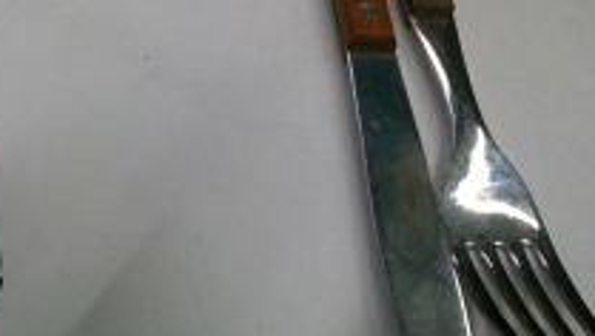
Estimate, in the real 3D scene, the distance from the knife at (377,84) to the spot at (476,35). Give it in centimetres. Format: JSON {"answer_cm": 4.3}
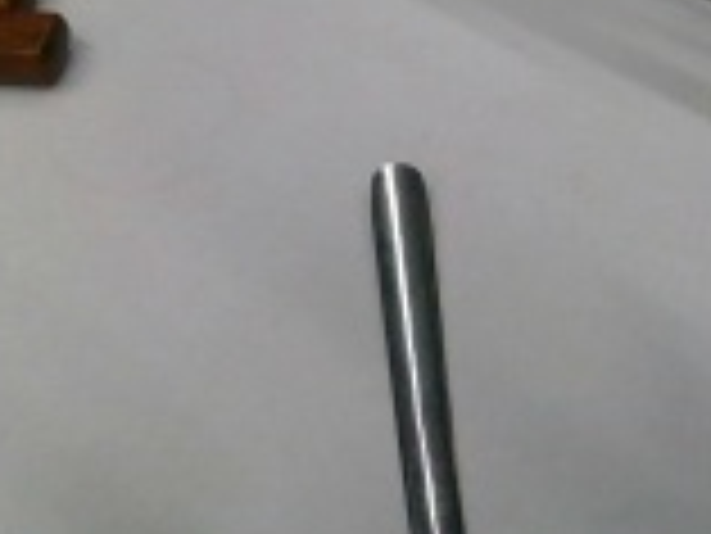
Estimate, in the real 3D scene, the distance from the spot at (260,156) to the metal chopstick at (418,423). Give it in centimetres. Format: JSON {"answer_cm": 6.2}
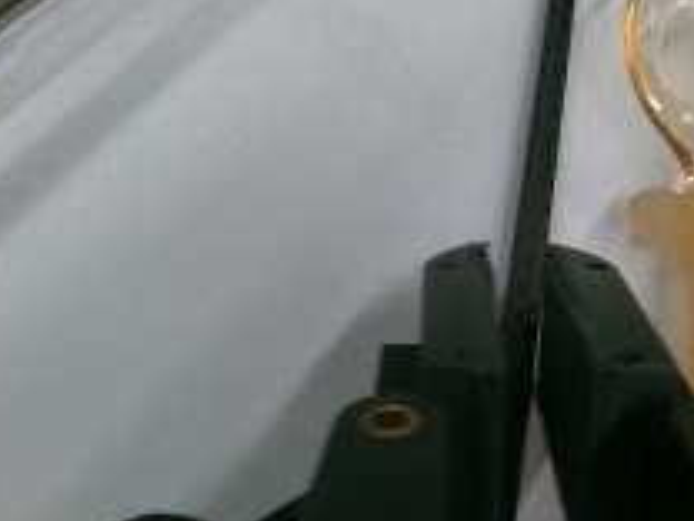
Estimate, in the real 3D scene, the distance from the spot at (85,115) to the black chopstick at (548,95). Give it in centimetres. Format: JSON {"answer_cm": 8.3}
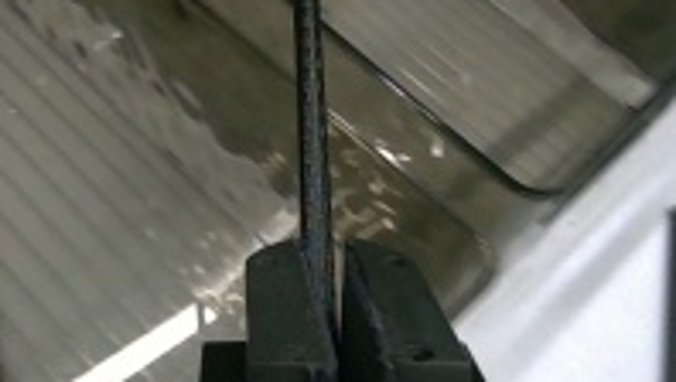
Estimate, in the real 3D scene, the distance from the spot at (134,69) to the spot at (394,373). Give it in centimetres. Format: JSON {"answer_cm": 19.4}
